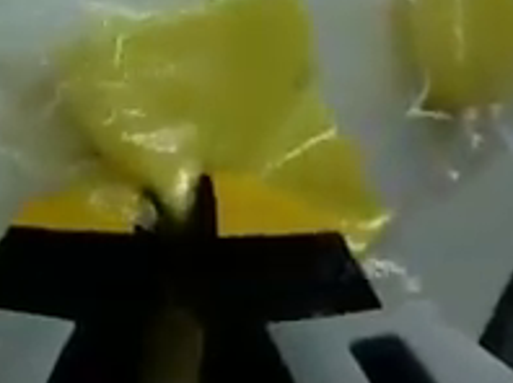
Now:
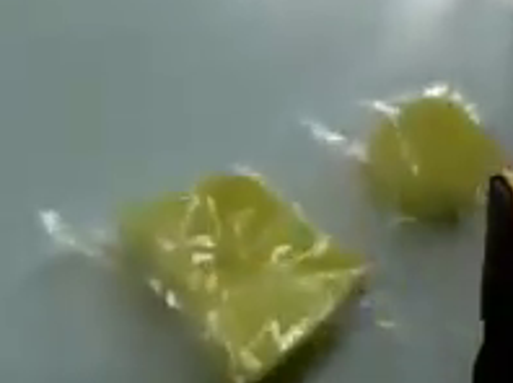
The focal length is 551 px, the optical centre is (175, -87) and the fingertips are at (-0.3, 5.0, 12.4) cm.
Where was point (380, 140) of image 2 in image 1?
out of view
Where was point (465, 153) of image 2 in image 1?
[506, 47]
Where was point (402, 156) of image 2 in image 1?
[453, 29]
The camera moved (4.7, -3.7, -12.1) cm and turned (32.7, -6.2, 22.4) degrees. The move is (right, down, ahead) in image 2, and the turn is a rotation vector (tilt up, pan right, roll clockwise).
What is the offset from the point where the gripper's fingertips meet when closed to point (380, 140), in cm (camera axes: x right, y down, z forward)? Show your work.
In image 1: out of view, so can't triangulate
Estimated depth: about 28.0 cm
Right of the camera: about 11.7 cm
Down from the camera: about 13.0 cm
Offset = (right, down, depth) - fingertips = (11.7, 13.0, 28.0) - (-0.3, 5.0, 12.4) = (12.0, 8.0, 15.6) cm
Between the fingers? no
